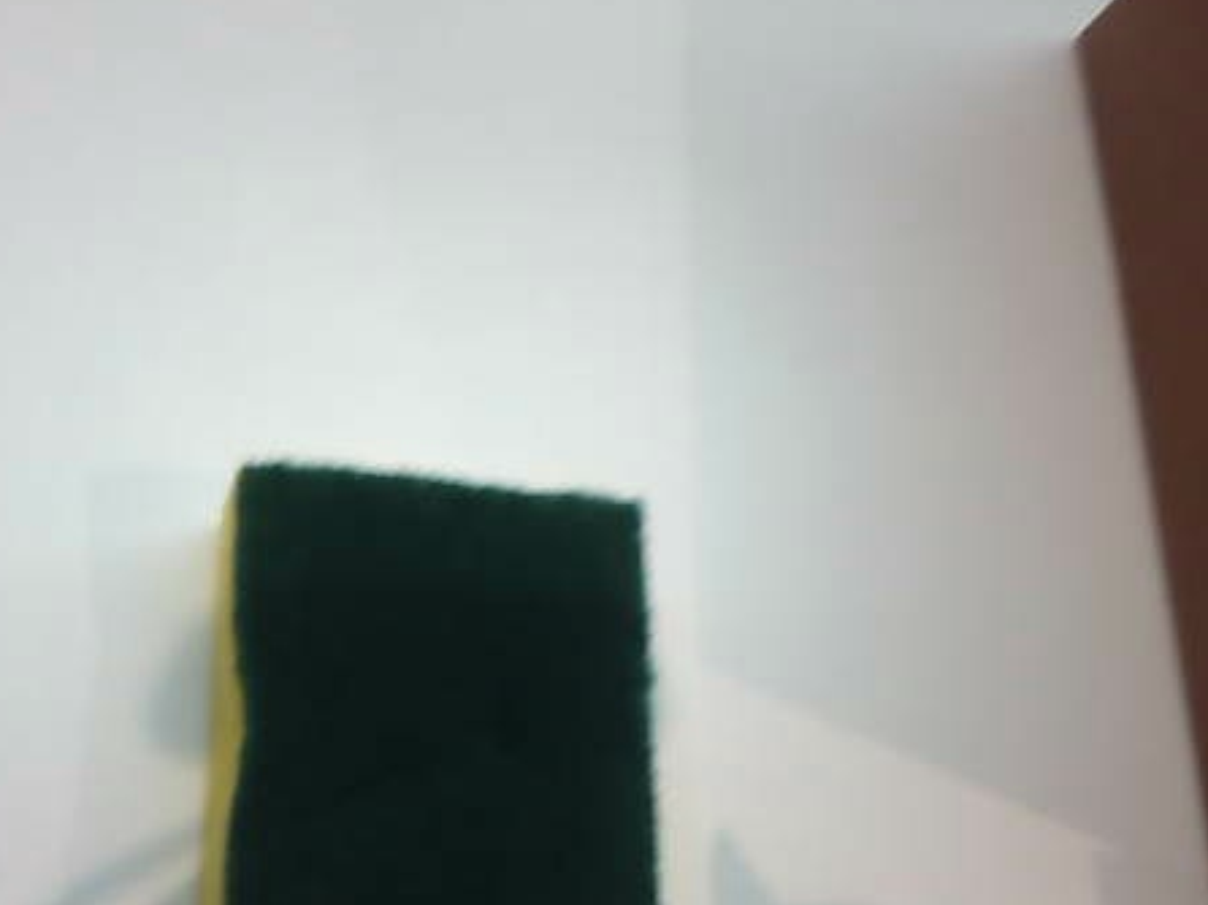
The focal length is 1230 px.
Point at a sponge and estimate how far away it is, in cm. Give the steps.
Position in the image: (442, 830)
Endpoints: (207, 819), (654, 819)
Size in the image = 654 − 207 = 447 px
True size ≈ 7.2 cm
Distance = focal length × true size / size in the image = 1230 × 7.2 / 447 = 19.8 cm
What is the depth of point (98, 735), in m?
0.198
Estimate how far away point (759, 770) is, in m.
0.242
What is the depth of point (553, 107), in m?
0.276
